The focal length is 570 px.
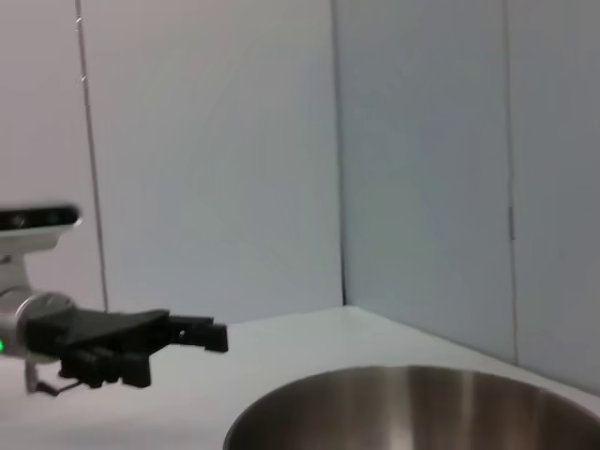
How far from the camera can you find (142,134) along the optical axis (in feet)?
2.771

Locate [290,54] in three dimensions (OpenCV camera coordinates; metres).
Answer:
(-0.027, -0.285, 0.946)

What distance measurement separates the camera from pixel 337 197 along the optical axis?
100.2cm

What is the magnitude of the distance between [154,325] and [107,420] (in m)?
0.184

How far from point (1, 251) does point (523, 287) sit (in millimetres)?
536

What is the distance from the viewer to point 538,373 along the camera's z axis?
654 mm

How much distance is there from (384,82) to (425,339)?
1.276ft

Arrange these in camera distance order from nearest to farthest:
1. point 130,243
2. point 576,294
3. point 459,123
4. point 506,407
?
1. point 506,407
2. point 576,294
3. point 459,123
4. point 130,243

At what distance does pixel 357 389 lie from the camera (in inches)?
16.42

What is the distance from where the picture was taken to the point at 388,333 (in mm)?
847

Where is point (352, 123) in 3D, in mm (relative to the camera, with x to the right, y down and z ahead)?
(77, -173, 954)

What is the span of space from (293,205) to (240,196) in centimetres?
9.8

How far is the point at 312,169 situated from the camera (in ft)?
3.200

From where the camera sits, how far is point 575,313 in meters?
0.603

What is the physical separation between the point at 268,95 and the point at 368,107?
165 mm

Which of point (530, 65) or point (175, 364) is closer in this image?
point (530, 65)

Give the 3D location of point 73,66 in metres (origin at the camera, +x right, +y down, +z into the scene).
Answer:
(-0.324, -0.224, 0.799)

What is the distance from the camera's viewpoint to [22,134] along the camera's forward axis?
0.777 meters

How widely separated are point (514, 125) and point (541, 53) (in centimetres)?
8.2

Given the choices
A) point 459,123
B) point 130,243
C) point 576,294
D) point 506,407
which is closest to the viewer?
point 506,407

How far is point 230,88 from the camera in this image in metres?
0.901

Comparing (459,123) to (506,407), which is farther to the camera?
(459,123)
